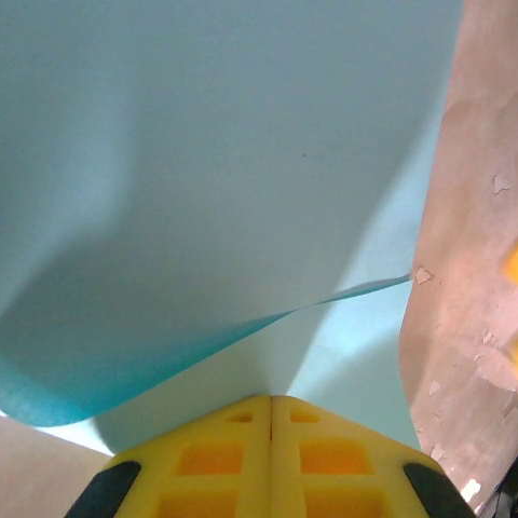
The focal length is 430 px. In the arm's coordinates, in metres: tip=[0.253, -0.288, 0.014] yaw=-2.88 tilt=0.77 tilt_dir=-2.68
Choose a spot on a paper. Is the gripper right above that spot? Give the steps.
Paper: at (200, 162)
Going straight down, the gripper lands at: (265, 413)
Offset right in the picture ≈ -0.014 m
Offset up in the picture ≈ 0.056 m
Picture right, in the arm's axes = (cos(yaw), sin(yaw)) = (cos(-2.88), sin(-2.88)) = (-0.966, -0.259)
Picture up, in the arm's axes = (-sin(yaw), cos(yaw)) = (0.259, -0.966)
Move = offset right × picture right + offset up × picture up = -0.014 × (-0.966, -0.259) + 0.056 × (0.259, -0.966) = (0.028, -0.050) m
Target = tip + move = (0.253, -0.288) + (0.028, -0.050) = (0.281, -0.338) m
Distance to move = √(0.028² + (-0.050)²) = 0.057 m
Lined up (within 0.02 m)? 0.057 ≥ 0.02, so no
